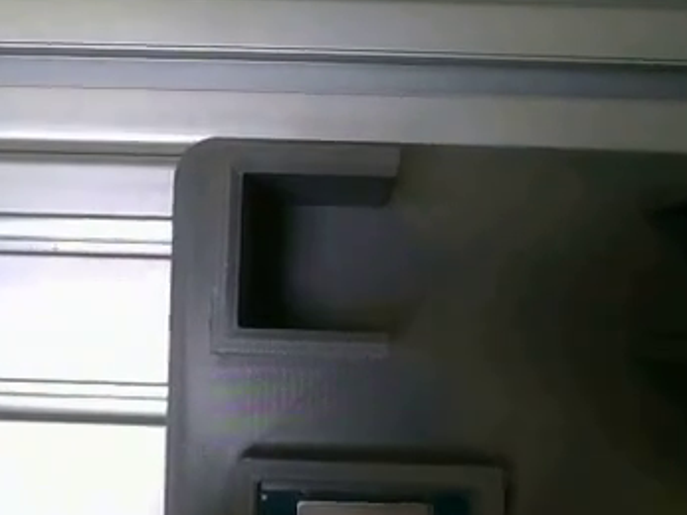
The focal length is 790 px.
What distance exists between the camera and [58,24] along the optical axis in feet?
0.616

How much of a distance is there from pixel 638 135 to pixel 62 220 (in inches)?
5.39

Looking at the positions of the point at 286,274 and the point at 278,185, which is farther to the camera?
the point at 286,274

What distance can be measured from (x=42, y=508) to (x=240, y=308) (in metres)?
0.081

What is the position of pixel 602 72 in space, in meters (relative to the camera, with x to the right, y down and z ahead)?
(0.061, -0.043, 0.192)

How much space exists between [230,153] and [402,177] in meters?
0.052

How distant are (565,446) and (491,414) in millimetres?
18

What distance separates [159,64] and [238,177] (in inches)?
2.40

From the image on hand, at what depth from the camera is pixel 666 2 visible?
19.3 centimetres

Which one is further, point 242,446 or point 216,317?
point 242,446

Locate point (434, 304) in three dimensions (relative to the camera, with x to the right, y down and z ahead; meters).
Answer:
(0.021, 0.011, 0.180)

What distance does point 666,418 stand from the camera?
180 mm

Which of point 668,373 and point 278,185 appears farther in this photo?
point 668,373

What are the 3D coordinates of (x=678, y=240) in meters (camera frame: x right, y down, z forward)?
(0.076, -0.003, 0.183)

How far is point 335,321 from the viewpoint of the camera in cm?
17.8

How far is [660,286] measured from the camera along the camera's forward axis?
0.182 m

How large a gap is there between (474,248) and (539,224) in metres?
0.016

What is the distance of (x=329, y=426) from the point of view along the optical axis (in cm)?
17.6

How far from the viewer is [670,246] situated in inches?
7.20

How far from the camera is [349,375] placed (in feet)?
0.580

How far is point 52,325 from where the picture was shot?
0.183 meters
